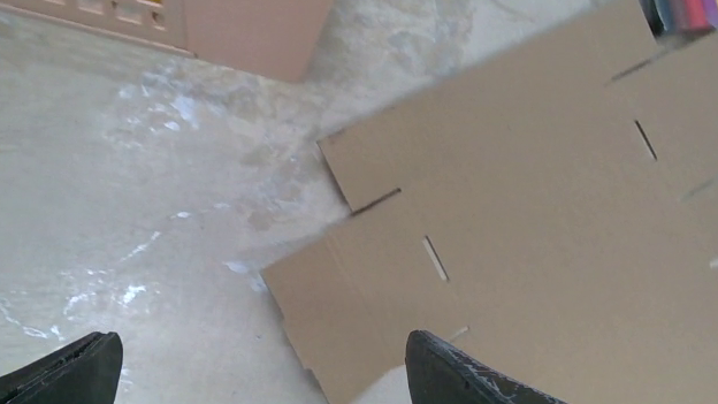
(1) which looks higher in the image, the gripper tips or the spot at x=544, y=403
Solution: In the image, the gripper tips appear higher than the spot at x=544, y=403.
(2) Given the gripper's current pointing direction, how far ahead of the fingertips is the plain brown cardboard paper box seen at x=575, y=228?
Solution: 5.8 in.
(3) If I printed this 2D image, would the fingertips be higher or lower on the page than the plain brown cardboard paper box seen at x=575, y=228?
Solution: The fingertips are lower in the 2D image.
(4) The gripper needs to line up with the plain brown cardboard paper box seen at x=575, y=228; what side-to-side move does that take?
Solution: Something like 7.7 in right.
